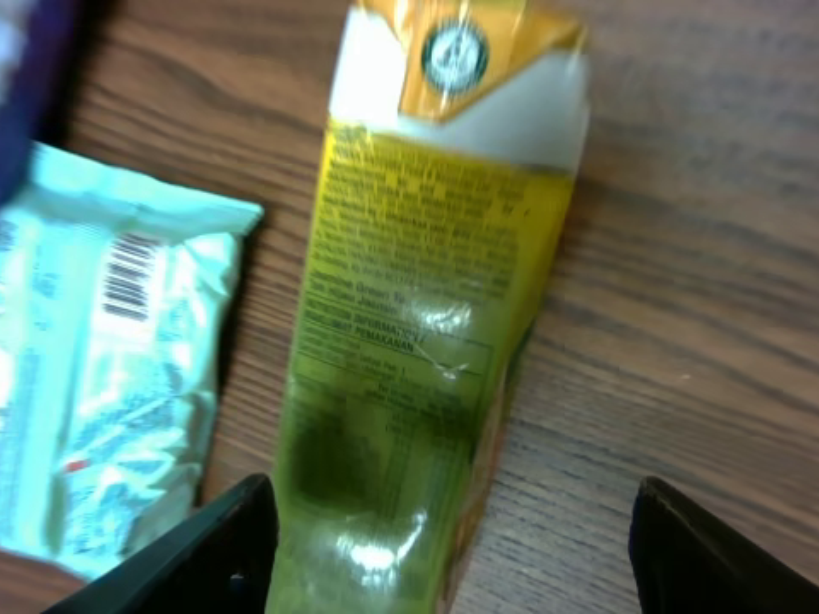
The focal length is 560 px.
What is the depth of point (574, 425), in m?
0.148
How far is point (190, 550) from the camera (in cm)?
6.8
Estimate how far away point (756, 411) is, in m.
0.136
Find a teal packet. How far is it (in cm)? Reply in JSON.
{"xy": [111, 244], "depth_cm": 14.6}
